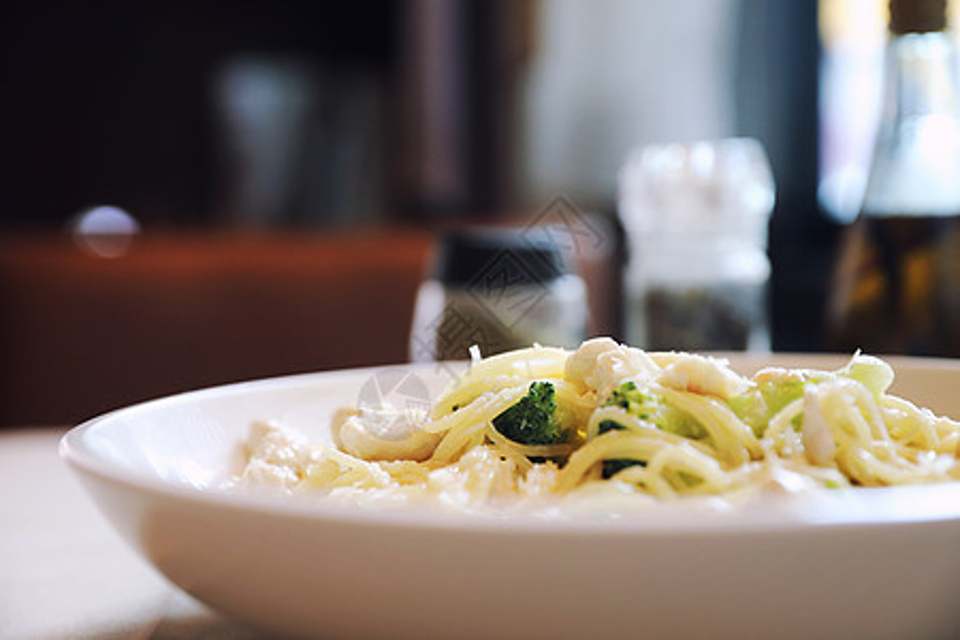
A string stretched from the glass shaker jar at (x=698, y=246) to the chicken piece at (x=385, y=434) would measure 27 centimeters.
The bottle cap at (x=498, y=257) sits 75 centimeters from the camera.
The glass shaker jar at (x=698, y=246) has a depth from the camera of 68 centimeters.
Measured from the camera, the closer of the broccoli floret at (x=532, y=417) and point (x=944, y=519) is point (x=944, y=519).
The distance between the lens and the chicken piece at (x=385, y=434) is 44 centimeters.
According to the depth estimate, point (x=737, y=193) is 71 centimeters from the camera.
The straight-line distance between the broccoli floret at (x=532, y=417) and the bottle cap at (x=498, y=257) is 33 centimeters.
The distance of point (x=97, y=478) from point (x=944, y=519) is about 17 centimeters.
